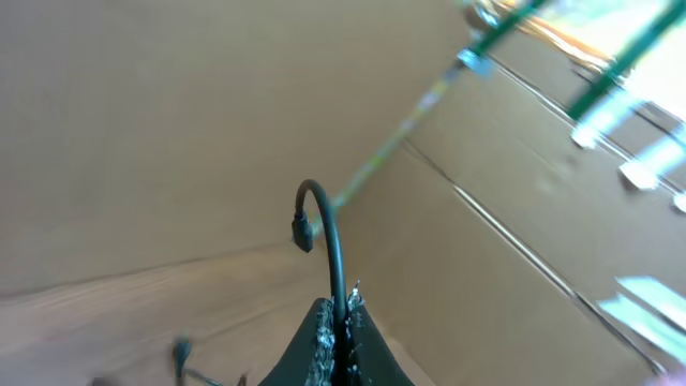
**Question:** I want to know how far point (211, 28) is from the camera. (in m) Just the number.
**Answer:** 0.407

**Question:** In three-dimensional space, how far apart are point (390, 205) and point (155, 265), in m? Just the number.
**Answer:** 0.635

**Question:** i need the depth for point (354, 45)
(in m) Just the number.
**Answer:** 0.607

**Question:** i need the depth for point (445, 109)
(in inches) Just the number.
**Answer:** 37.6

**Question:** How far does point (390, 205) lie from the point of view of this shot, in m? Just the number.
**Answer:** 1.041

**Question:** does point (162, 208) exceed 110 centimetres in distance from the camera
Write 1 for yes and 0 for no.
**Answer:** 0

